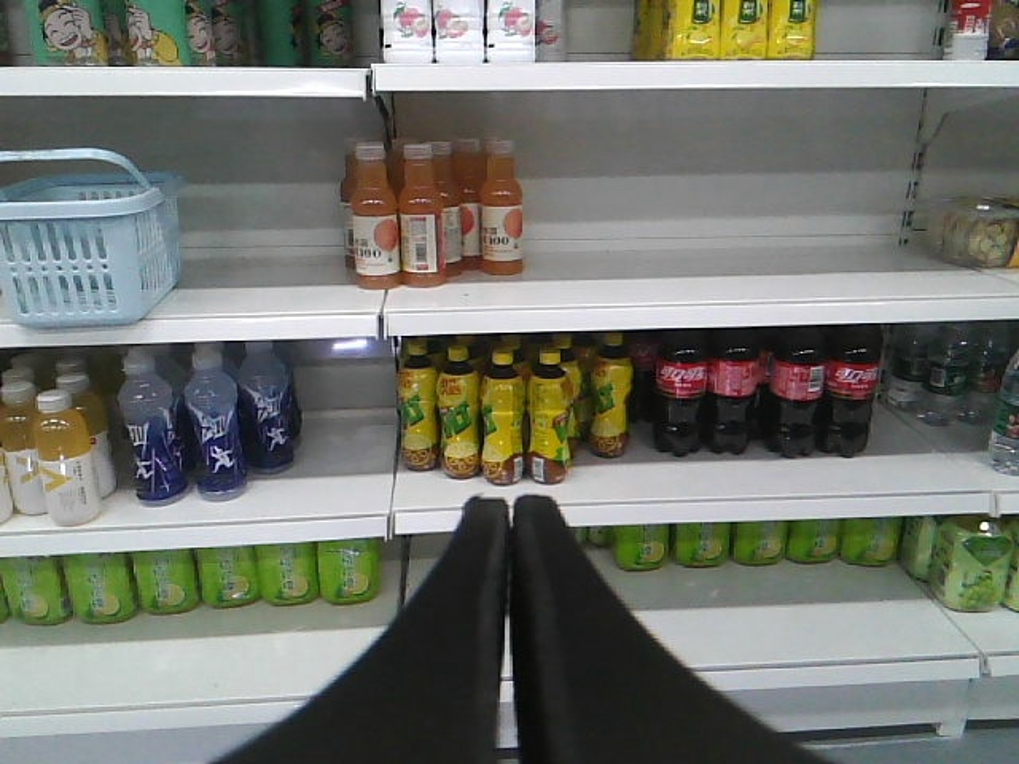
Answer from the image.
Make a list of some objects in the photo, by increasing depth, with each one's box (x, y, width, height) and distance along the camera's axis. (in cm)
- green can: [24, 0, 84, 65], 88.6 cm
- light blue plastic basket: [0, 148, 183, 180], 91.6 cm
- orange juice bottle: [350, 142, 51, 146], 108.0 cm
- orange juice bottle: [398, 143, 48, 143], 109.2 cm
- orange juice bottle: [431, 142, 31, 135], 113.9 cm
- orange juice bottle: [481, 140, 43, 135], 116.5 cm
- orange juice bottle: [452, 138, 34, 131], 119.3 cm
- cola bottle: [653, 329, 56, 128], 121.9 cm
- cola bottle: [759, 326, 66, 132], 121.9 cm
- cola bottle: [815, 325, 69, 132], 124.2 cm
- green can: [0, 555, 72, 71], 125.5 cm
- green can: [64, 552, 73, 72], 125.8 cm
- green can: [131, 549, 68, 65], 128.2 cm
- green can: [317, 538, 64, 67], 130.0 cm
- green can: [256, 543, 64, 62], 130.1 cm
- green can: [672, 522, 59, 46], 137.7 cm
- green can: [841, 517, 62, 50], 138.2 cm
- green can: [613, 524, 56, 47], 138.2 cm
- green can: [732, 520, 56, 45], 138.5 cm
- green can: [787, 519, 54, 44], 139.0 cm

